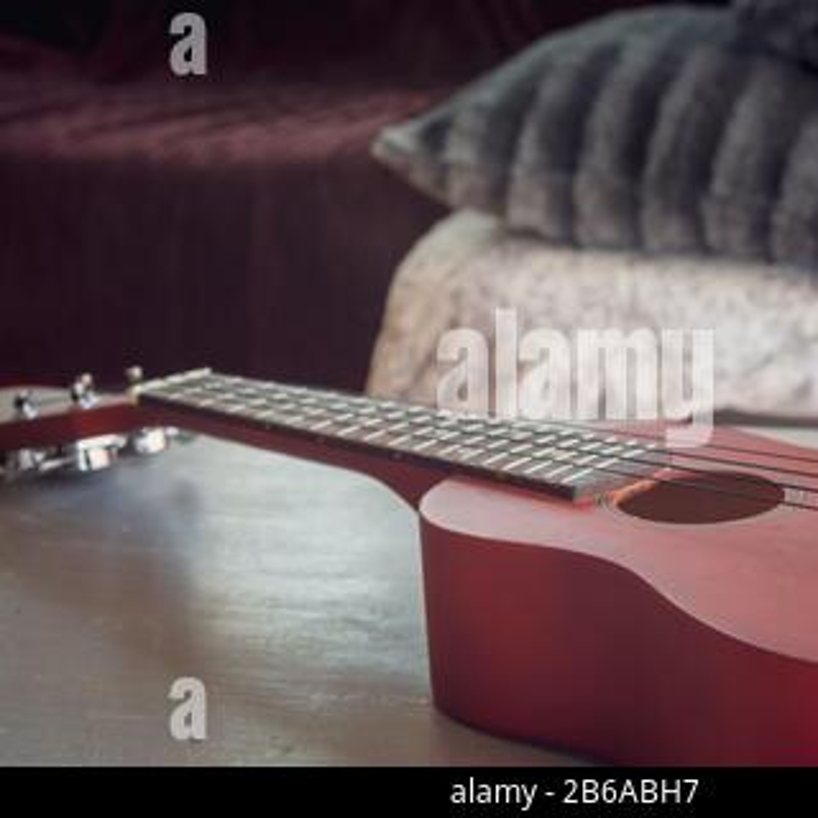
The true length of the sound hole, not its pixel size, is 0.05 m.
